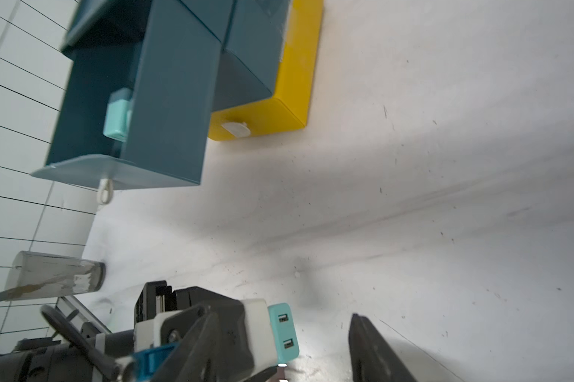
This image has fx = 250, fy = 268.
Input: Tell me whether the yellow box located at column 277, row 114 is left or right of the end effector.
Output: left
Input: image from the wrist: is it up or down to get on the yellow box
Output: up
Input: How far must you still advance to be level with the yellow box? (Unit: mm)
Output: 257
